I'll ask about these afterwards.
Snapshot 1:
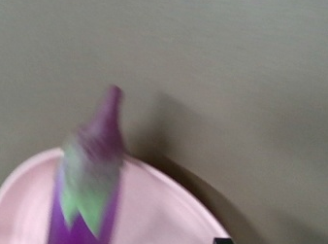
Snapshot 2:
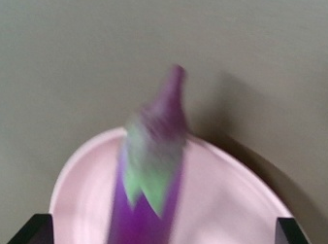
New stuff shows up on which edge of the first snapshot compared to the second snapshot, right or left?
right

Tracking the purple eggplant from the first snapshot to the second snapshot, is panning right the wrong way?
no

